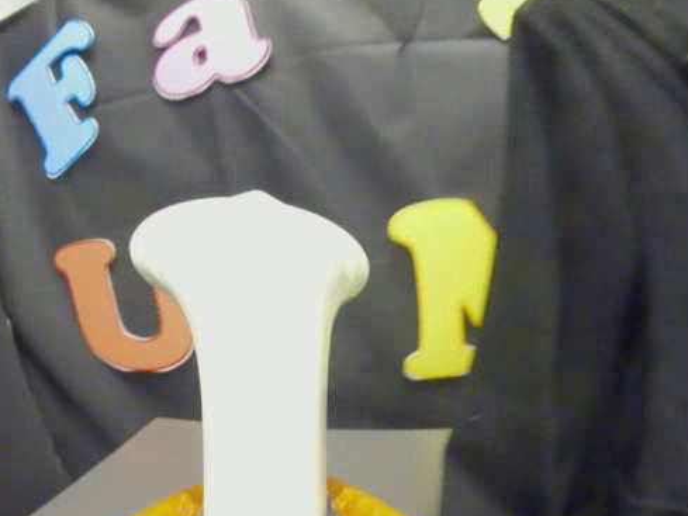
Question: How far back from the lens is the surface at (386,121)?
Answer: 63.9 centimeters

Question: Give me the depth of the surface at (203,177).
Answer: 67.2 centimeters

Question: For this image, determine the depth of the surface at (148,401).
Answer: 73.3 centimeters

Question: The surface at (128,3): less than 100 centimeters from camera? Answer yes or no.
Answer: yes

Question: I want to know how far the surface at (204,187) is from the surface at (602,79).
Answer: 59.4 centimeters

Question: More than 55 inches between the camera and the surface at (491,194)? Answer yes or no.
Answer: no

